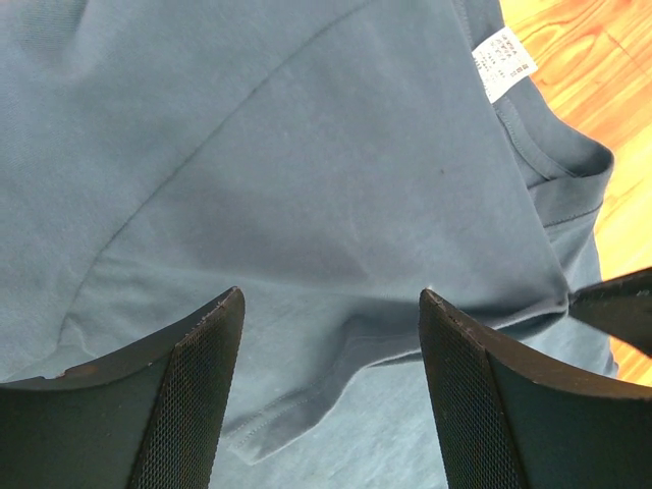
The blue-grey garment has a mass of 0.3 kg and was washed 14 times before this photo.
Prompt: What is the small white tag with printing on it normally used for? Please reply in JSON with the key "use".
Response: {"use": "giving information about the garment, such as its care instructions, size or material"}

Prompt: Depth of point (419, 178) from the viewer? [cm] Round it.
Response: 20cm

Prompt: Find the depth of the white neck label @ (503, 62). [cm] Round it.
Response: 20cm

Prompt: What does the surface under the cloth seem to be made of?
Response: It seems to be made of wood, with an orange-brown grain.

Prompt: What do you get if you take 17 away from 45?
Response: Taking 17 away from 45 leaves 28.

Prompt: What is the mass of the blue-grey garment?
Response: 0.3 kg

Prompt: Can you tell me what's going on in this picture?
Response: A gripper with black fingers is positioned over a crumpled blue-grey garment lying on a wooden surface, with another dark gripper tip touching the cloth at the right.

